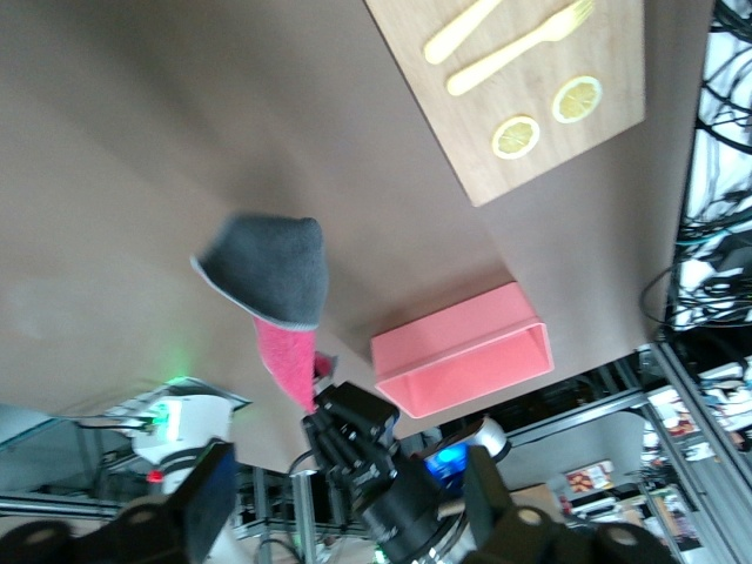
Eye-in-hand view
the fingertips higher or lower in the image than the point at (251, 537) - Higher.
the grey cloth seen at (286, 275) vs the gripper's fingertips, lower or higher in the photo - Higher.
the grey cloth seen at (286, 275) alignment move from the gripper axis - 7.6 cm to the left / 5.0 cm up.
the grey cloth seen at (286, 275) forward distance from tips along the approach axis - 25.9 cm.
